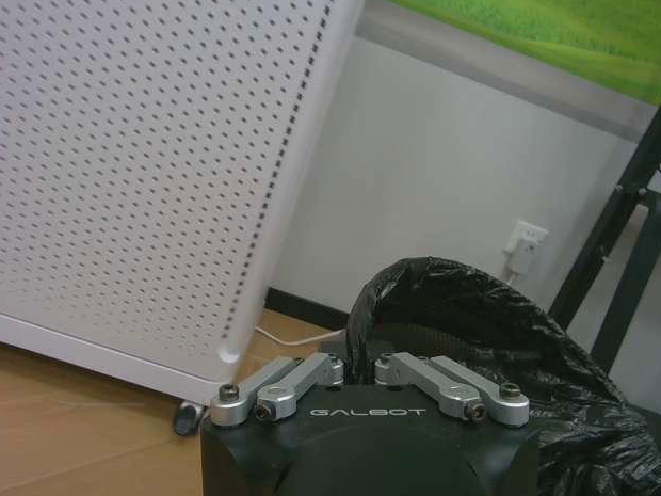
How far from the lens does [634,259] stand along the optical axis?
78.4 cm

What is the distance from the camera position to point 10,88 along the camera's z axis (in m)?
0.459

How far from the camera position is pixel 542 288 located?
41.79 inches

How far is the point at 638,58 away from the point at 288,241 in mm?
879

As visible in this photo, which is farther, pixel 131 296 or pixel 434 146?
pixel 434 146

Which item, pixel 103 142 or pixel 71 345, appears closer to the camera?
pixel 103 142

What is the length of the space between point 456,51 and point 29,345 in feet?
3.080

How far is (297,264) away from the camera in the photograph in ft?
3.405

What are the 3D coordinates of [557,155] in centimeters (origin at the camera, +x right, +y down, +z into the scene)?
(52.6, -21.5, 97.1)

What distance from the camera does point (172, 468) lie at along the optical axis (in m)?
0.574

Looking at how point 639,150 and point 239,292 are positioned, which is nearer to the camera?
point 239,292

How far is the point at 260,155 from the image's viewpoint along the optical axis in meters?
0.478

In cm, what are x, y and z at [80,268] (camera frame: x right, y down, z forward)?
(-30.7, 2.5, 51.4)

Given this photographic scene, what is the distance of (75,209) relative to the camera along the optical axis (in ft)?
1.622

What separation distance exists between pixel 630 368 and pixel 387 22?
1092 mm

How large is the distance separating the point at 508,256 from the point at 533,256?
5.8cm

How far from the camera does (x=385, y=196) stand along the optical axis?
99.4cm

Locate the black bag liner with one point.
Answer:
[492, 321]
